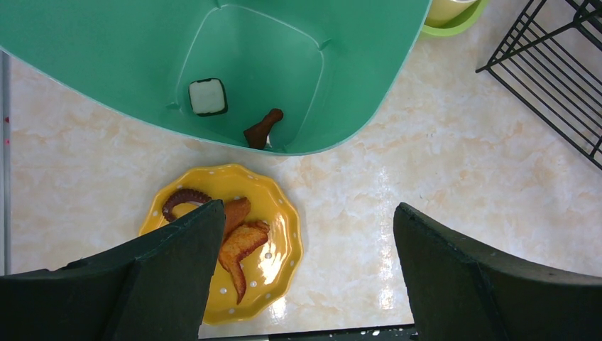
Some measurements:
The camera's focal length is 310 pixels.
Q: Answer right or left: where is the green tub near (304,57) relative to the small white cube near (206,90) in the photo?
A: Right
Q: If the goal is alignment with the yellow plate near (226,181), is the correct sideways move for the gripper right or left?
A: Left
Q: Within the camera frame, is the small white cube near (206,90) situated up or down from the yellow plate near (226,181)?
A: Up
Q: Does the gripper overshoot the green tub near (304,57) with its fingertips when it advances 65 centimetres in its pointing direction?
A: Yep
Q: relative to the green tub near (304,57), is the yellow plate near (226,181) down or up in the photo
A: Down
